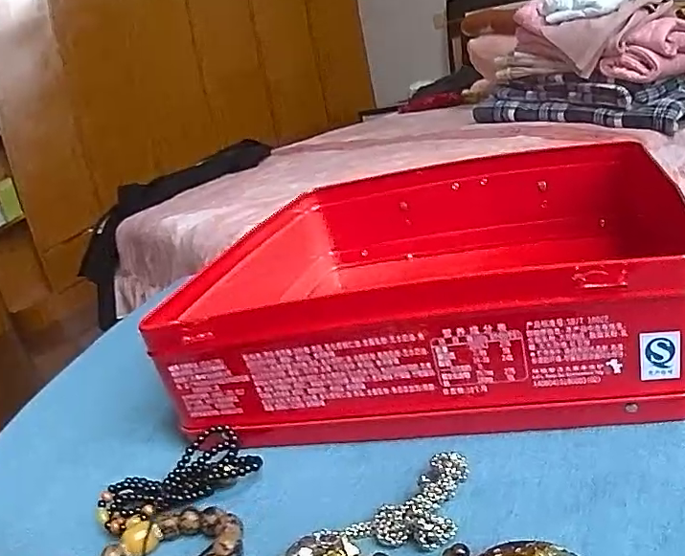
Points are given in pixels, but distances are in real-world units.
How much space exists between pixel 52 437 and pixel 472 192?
331 millimetres

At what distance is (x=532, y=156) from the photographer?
38.3cm

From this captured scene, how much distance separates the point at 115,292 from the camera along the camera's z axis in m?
1.94

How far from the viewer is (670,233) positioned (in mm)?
249

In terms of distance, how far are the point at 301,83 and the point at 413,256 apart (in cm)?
336.8

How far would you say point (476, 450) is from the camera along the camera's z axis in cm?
21.1

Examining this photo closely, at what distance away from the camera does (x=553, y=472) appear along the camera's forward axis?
18.6 cm

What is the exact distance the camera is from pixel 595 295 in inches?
7.22

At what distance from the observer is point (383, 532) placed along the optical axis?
0.588ft

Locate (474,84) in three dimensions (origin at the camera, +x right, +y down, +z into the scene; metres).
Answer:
(0.525, -0.872, 2.474)

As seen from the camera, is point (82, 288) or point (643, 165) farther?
point (82, 288)

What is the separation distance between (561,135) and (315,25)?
9.084 ft

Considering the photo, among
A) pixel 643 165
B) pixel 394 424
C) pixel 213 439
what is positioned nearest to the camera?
pixel 394 424

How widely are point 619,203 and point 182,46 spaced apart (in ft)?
10.66

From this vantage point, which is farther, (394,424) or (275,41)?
(275,41)

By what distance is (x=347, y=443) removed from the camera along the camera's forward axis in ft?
0.80

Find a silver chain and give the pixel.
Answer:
(419, 509)

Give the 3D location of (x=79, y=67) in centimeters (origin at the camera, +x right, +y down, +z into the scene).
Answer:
(-145.8, -118.3, 281.7)
